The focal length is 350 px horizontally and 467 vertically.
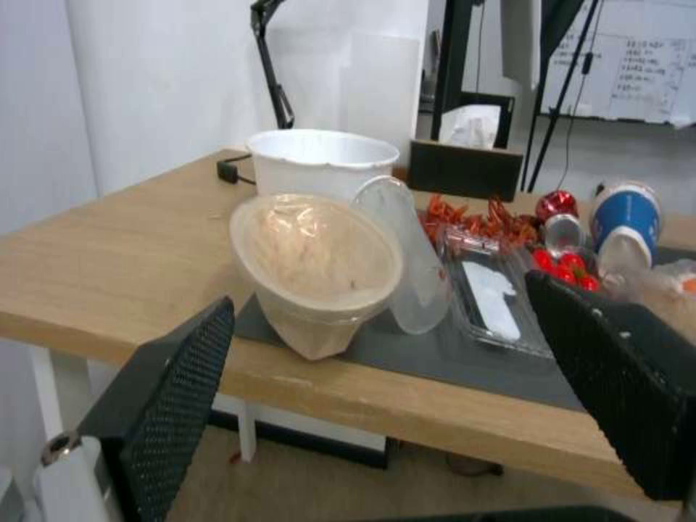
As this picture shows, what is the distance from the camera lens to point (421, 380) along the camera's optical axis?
0.901ft

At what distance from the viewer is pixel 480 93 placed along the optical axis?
2.371 meters

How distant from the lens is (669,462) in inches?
2.73

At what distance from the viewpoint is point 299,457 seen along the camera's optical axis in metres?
1.106

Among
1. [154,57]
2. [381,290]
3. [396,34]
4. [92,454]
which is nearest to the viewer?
[92,454]

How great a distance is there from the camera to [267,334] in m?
0.304

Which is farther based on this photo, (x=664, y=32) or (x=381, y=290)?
(x=664, y=32)

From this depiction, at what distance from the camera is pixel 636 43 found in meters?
2.078

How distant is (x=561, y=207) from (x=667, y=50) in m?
2.372

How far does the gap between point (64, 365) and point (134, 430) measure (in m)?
0.478

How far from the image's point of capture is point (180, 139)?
2.971ft

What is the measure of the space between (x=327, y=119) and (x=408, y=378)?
0.643 m

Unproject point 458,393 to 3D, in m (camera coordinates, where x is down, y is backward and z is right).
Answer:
(0.070, -0.267, 0.083)

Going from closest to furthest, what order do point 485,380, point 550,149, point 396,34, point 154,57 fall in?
point 485,380
point 396,34
point 154,57
point 550,149

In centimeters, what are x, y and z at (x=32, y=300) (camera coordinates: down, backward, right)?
(2.0, -31.5, -28.5)

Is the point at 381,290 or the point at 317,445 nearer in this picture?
the point at 381,290

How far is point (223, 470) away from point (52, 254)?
0.809m

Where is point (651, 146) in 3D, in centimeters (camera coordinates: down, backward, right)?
(-64.7, -244.6, 211.8)

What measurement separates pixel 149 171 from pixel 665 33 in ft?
9.039

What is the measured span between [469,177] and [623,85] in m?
2.185

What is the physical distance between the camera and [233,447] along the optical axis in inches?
43.86

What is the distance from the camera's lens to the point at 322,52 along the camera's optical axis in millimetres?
779

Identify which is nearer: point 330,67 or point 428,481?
point 330,67
